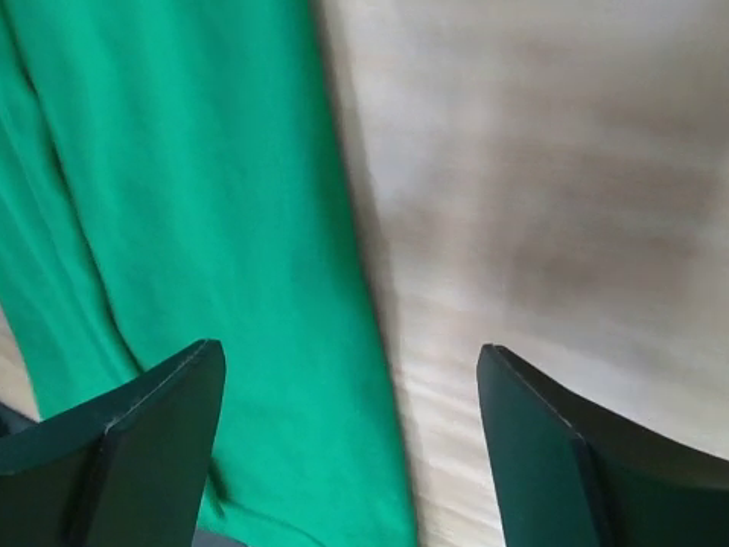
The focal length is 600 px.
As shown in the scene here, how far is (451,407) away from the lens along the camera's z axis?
0.185 m

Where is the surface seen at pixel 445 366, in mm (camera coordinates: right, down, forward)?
(24, 28, 179)

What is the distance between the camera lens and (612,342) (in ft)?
0.491

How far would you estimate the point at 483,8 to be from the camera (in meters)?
0.131

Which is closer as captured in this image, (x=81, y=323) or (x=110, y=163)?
(x=110, y=163)

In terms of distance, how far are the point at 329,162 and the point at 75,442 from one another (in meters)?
0.104

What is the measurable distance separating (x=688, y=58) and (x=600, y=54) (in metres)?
0.016

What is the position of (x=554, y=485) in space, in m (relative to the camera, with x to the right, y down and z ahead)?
(0.030, 0.033, 0.093)

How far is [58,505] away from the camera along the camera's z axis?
2.69 inches

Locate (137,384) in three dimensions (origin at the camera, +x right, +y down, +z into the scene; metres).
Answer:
(-0.042, 0.021, 0.109)

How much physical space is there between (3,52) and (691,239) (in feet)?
0.730

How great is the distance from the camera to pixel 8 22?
20.2 centimetres

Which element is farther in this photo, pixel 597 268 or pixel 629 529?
pixel 597 268

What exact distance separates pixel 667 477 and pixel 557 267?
3.45 inches

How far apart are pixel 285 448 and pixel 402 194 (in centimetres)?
12.0

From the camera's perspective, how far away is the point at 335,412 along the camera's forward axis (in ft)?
0.664

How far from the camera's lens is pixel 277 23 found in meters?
0.149

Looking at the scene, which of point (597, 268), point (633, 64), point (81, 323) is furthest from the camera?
point (81, 323)

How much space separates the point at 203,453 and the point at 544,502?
7.3 cm

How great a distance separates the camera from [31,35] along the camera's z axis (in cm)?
19.9

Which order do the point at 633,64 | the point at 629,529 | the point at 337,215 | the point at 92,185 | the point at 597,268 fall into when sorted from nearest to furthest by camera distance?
the point at 629,529
the point at 633,64
the point at 597,268
the point at 337,215
the point at 92,185

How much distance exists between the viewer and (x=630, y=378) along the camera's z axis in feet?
0.496

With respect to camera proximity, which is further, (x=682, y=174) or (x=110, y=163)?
(x=110, y=163)
